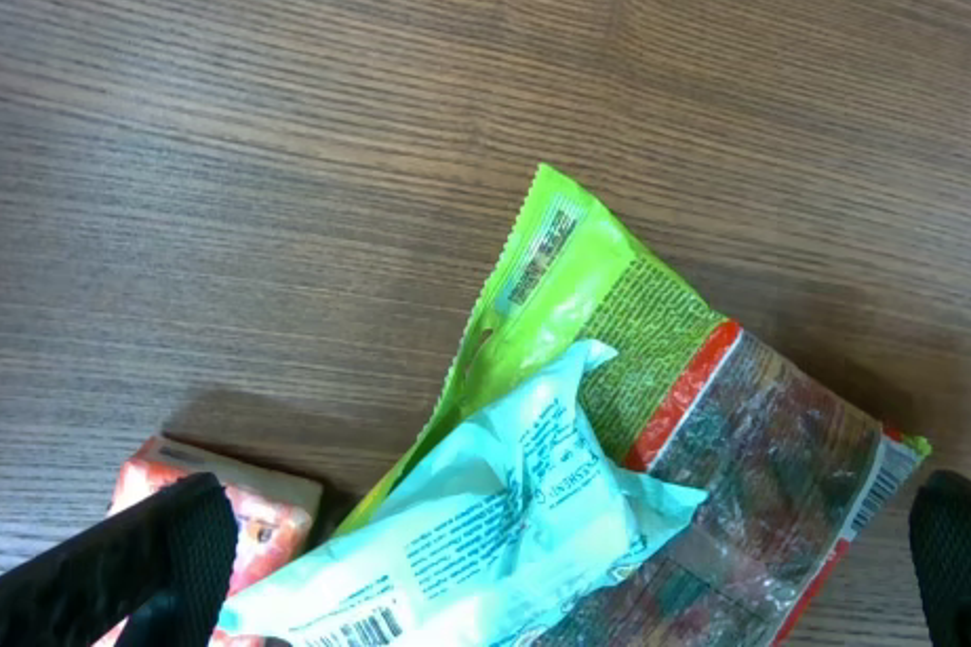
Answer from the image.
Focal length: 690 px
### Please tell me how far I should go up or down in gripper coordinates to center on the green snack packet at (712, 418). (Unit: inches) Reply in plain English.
It's 2.7in down.

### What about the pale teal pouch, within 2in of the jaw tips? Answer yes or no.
no

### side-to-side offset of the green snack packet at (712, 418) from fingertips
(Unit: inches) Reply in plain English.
It's 1.8in right.

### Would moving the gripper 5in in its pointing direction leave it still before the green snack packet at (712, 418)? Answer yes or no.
no

